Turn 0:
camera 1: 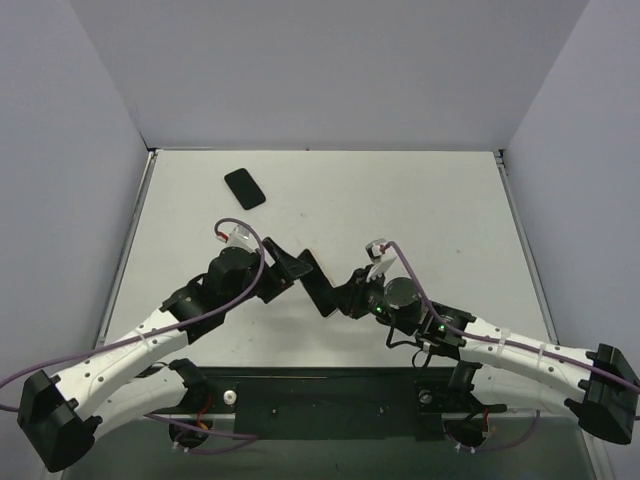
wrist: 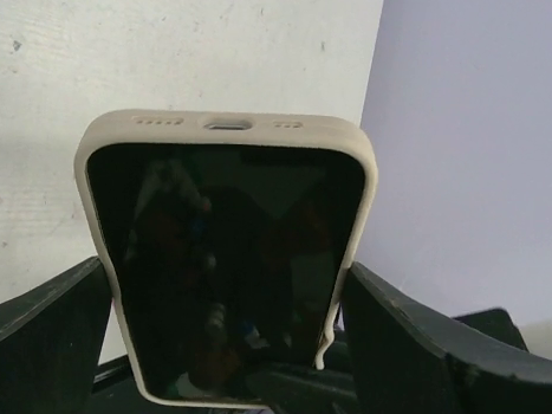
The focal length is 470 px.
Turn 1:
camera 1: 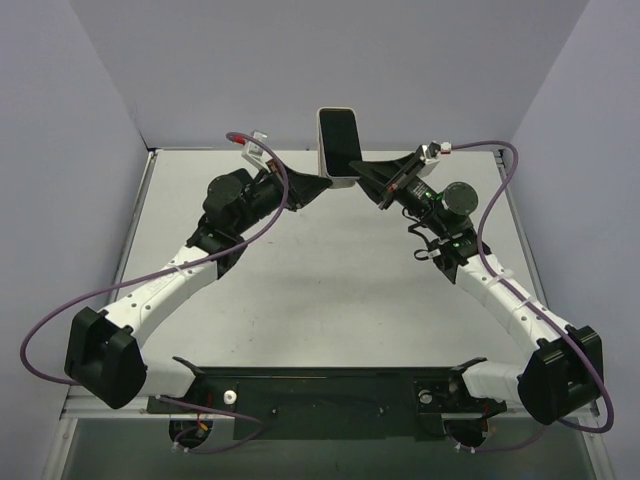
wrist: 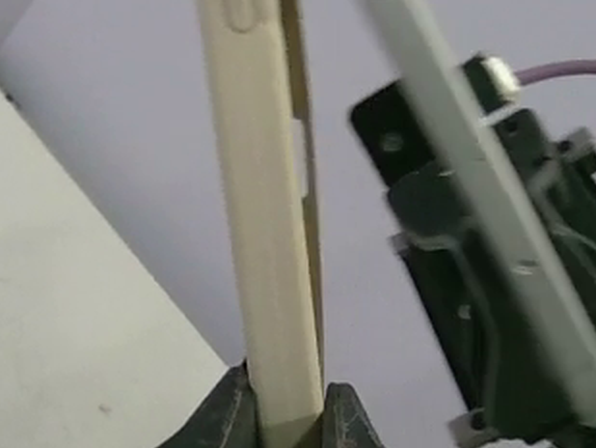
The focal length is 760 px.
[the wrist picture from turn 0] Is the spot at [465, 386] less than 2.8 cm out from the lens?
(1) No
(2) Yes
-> 1
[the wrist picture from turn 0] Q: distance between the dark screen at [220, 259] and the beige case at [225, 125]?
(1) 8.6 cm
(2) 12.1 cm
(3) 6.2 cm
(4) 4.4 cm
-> 4
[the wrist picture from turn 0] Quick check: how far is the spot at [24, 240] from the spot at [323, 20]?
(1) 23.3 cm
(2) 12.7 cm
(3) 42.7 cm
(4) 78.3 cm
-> 3
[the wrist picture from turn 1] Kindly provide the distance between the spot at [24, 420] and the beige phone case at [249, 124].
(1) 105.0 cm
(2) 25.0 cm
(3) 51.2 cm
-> 3
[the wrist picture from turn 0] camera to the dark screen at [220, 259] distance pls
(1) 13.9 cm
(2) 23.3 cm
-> 1
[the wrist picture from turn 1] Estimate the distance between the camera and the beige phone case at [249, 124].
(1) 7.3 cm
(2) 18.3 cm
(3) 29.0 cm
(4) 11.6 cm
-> 4
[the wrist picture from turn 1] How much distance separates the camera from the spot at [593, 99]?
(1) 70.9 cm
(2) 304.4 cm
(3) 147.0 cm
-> 1
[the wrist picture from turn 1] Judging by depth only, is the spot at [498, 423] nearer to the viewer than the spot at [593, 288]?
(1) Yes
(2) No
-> 2
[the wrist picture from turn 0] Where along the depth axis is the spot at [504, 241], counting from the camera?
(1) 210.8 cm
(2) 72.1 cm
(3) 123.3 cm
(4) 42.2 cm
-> 2
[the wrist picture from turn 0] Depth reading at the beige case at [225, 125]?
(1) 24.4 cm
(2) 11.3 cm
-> 2
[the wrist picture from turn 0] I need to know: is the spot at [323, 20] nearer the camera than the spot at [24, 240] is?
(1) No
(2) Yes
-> 1
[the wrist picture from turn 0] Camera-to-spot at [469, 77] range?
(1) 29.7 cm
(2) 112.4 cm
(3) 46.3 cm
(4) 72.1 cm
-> 4
